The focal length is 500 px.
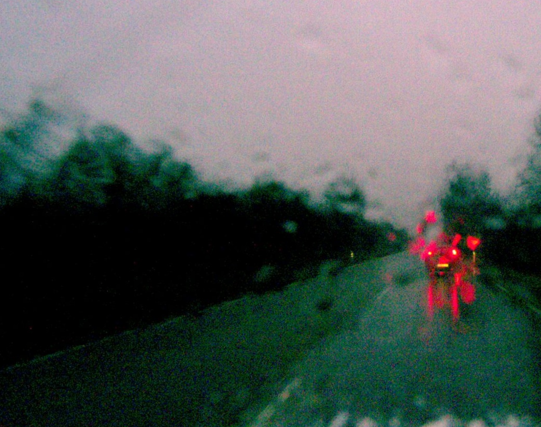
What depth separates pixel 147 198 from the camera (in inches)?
852

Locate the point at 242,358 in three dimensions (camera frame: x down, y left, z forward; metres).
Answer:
(1.92, 0.30, 7.04)

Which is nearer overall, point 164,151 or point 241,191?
point 164,151

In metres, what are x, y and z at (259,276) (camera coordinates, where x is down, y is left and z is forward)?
(2.94, 0.31, 24.78)

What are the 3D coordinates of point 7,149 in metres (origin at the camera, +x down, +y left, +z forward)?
(-1.86, 7.52, 18.61)

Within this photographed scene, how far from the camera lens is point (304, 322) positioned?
10132mm

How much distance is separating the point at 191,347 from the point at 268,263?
20.4 meters

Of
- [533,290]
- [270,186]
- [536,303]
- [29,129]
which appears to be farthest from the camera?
[270,186]

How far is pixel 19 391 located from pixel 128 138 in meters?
17.0

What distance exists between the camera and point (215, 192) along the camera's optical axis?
29.1 metres

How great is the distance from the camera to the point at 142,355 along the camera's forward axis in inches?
310

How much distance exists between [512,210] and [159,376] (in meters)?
41.5

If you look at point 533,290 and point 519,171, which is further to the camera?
point 519,171

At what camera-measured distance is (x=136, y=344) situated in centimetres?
878

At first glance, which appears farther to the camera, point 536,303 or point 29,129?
point 29,129

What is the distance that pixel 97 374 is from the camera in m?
6.79

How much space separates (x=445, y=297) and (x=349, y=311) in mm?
11827

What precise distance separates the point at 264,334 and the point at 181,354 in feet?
5.31

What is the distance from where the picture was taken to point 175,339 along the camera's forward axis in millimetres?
8978

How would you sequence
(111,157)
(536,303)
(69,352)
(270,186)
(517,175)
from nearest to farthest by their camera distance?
1. (69,352)
2. (536,303)
3. (111,157)
4. (517,175)
5. (270,186)

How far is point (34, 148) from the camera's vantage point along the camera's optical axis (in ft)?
68.0

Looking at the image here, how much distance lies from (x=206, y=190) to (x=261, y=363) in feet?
66.6

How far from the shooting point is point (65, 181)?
68.1 feet
